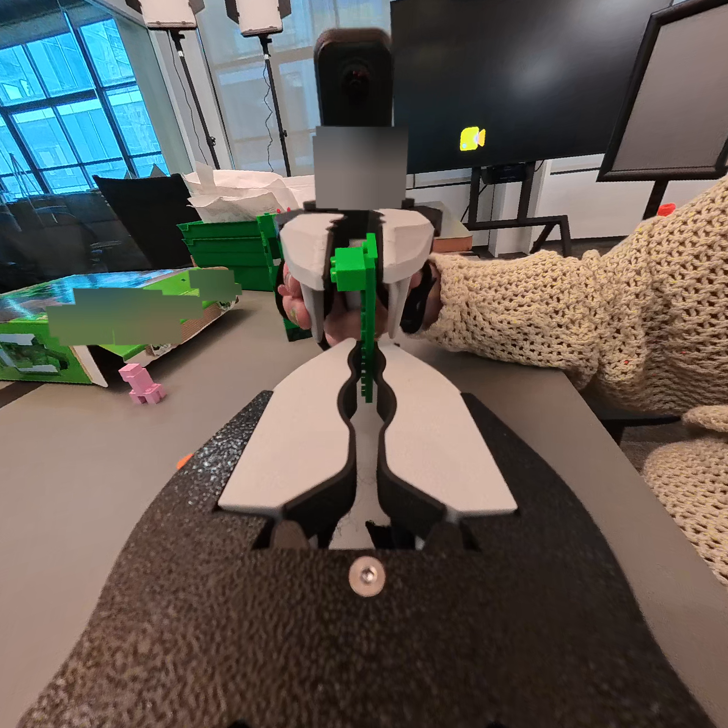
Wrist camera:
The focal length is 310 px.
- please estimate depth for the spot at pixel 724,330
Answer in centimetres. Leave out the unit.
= 20.2
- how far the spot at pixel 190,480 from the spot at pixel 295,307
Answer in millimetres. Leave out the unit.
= 137
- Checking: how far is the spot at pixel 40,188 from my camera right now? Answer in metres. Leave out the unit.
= 3.827
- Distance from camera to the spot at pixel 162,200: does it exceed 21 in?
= Yep.
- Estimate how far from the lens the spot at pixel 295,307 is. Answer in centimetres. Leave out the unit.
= 19.1
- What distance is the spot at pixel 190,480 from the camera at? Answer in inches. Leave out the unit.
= 2.7
